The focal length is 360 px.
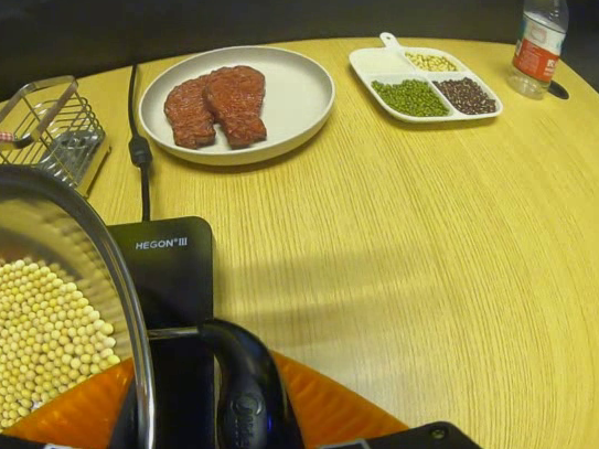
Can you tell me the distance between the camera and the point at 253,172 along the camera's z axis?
314 millimetres

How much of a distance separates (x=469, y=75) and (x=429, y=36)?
14.4cm

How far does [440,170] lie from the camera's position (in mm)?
313

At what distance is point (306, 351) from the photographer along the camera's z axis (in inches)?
8.83

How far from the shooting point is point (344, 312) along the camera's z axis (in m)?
0.240

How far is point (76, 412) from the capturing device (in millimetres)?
77

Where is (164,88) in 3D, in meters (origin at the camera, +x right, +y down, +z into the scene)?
(-0.146, -0.179, 0.359)

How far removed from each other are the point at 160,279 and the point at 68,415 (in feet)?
0.382

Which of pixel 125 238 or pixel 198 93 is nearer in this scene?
pixel 125 238

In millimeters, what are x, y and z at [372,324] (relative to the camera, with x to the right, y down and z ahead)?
(53, 77, 235)

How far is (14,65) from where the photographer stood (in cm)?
34.6

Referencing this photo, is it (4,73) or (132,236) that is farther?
(4,73)

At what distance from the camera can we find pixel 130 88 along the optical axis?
0.371 meters

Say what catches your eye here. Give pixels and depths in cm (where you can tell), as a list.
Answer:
- black induction cooktop [174, 262]: 19.3 cm
- wooden bench [483, 250]: 26.4 cm
- divided dish [428, 91]: 36.3 cm
- small bottle [538, 35]

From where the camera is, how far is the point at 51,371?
0.138m

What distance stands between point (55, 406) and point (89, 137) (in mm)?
308

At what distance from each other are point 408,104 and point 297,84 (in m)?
0.128

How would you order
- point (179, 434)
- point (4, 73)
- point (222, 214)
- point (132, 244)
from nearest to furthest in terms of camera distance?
point (179, 434) < point (132, 244) < point (222, 214) < point (4, 73)
